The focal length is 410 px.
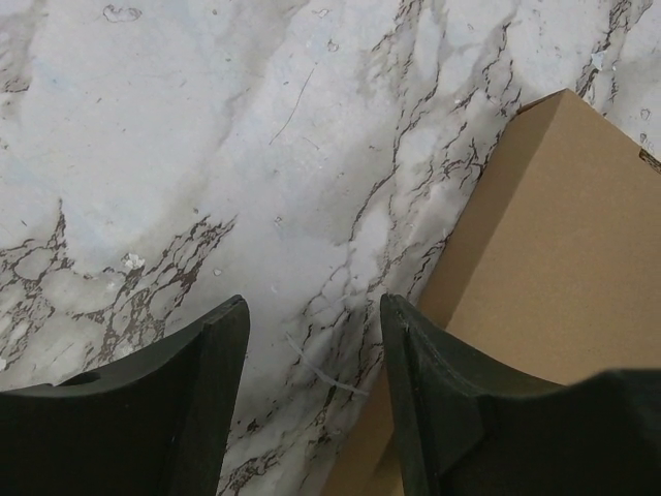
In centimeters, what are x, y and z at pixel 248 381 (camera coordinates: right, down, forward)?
(-3.3, 4.9, 15.3)

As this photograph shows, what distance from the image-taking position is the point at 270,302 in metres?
0.15

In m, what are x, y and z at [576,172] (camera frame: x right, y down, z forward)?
(0.088, -0.030, 0.146)

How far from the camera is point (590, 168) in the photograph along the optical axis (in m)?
0.15

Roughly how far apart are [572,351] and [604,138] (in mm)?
80

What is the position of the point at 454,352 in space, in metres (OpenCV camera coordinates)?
(0.027, 0.022, 0.089)

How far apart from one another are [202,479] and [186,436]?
19mm

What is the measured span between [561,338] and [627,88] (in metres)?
0.14

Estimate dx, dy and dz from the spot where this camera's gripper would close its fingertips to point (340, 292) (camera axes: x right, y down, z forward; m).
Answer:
(0.010, -0.003, 0.013)

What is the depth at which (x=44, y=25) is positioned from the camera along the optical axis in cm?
13.6

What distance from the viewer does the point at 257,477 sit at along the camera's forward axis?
0.15 m

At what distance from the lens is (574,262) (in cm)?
14.5

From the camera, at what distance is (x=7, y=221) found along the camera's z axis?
134 mm

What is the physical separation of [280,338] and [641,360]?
0.14 m

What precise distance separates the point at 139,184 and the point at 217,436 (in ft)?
0.30

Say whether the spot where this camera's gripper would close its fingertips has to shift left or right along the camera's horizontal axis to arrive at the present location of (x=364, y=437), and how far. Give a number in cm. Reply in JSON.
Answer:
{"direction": "right", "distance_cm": 1.9}

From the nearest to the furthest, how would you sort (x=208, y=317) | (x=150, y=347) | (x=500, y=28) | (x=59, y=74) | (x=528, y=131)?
(x=150, y=347) → (x=208, y=317) → (x=59, y=74) → (x=528, y=131) → (x=500, y=28)

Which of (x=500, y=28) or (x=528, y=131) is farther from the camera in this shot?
(x=500, y=28)

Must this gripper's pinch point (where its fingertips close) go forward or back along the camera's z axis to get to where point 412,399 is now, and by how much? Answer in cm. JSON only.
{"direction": "back", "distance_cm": 5.5}

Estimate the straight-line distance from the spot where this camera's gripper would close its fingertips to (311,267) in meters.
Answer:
0.02

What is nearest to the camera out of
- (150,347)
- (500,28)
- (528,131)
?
(150,347)

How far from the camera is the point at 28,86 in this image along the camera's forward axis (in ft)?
0.44

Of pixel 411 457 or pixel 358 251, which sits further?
pixel 358 251

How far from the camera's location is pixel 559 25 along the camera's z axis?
187 millimetres

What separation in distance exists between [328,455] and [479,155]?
14.1 cm

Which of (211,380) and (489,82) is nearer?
(211,380)

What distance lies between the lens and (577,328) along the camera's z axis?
5.69 inches
